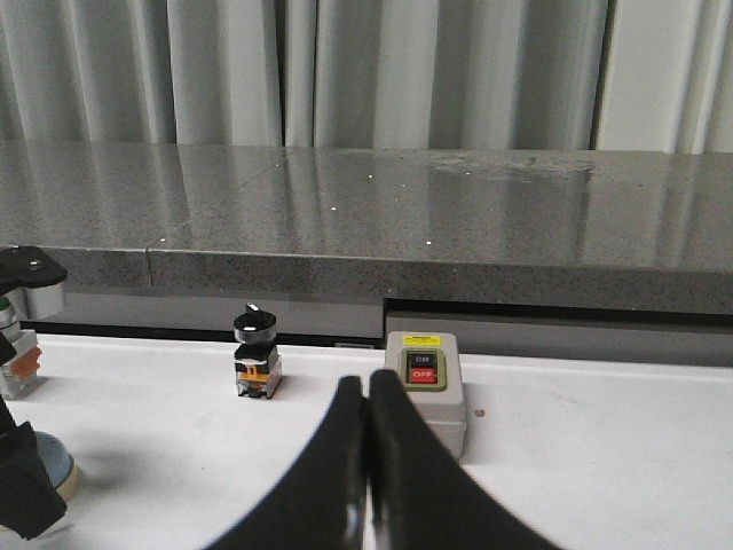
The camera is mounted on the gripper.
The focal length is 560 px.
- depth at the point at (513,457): 0.403 m
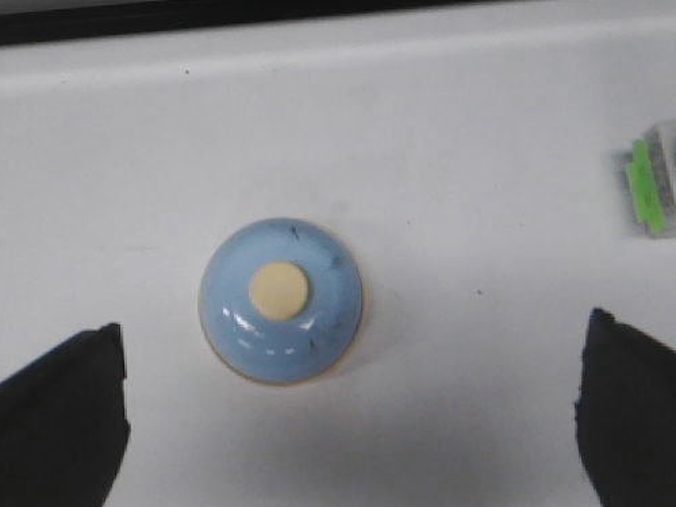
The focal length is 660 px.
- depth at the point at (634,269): 0.277 m
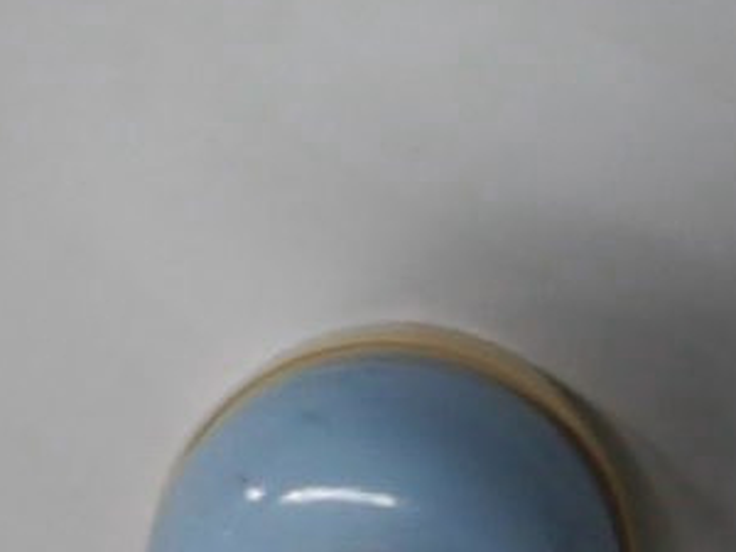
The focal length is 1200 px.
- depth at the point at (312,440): 0.135 m
